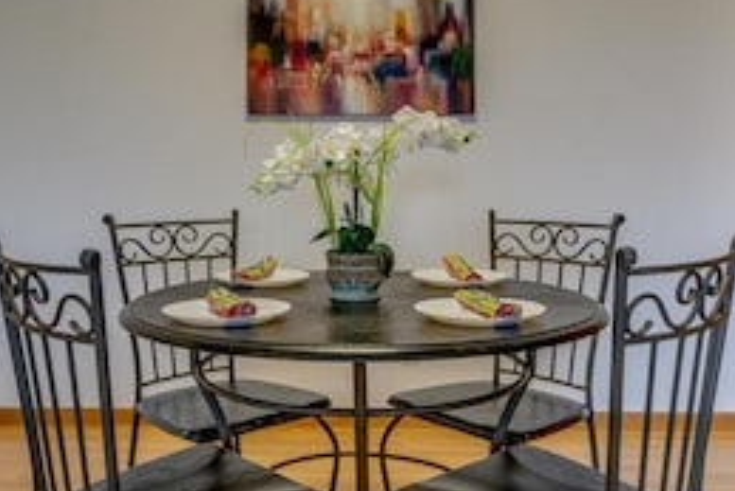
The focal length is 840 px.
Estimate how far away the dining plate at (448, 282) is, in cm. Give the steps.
Endpoints: (410, 277), (510, 278)
Real span ≈ 26.2 cm
Apparent span = √((510 − 410)² + (278 − 277)²) = 100 px
Depth = focal length × real span ÷ apparent span = 840 × 26.2 ÷ 100 = 220.1 cm
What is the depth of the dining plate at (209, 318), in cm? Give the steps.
Endpoints: (160, 311), (289, 311)
Real span ≈ 26.7 cm
Apparent span = 289 − 160 = 129 px
Depth = focal length × real span ÷ apparent span = 840 × 26.7 ÷ 129 = 173.9 cm
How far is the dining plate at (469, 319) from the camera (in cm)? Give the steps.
Endpoints: (413, 309), (543, 314)
Real span ≈ 26.7 cm
Apparent span = √((543 − 413)² + (314 − 309)²) = 130 px
Depth = focal length × real span ÷ apparent span = 840 × 26.7 ÷ 130 = 172.5 cm
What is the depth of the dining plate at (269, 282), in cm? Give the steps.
Endpoints: (218, 279), (310, 279)
Real span ≈ 24.1 cm
Apparent span = 310 − 218 = 92 px
Depth = focal length × real span ÷ apparent span = 840 × 24.1 ÷ 92 = 220.0 cm
